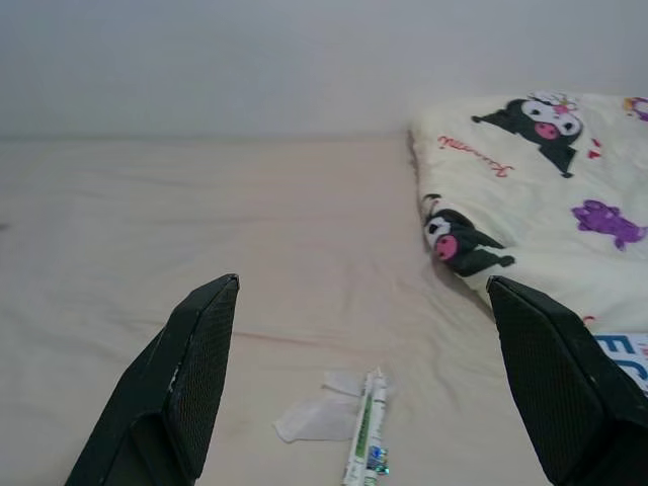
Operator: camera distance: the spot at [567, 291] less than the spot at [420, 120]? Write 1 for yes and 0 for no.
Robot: 1
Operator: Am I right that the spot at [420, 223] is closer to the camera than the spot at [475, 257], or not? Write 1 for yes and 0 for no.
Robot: 0
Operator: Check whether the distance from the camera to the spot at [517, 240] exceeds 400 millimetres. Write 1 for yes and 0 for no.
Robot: 1
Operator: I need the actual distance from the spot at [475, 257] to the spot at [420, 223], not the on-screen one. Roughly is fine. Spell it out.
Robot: One hundred eighty-two millimetres.
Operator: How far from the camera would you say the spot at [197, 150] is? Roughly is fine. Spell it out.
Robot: Nine hundred eighty-two millimetres.
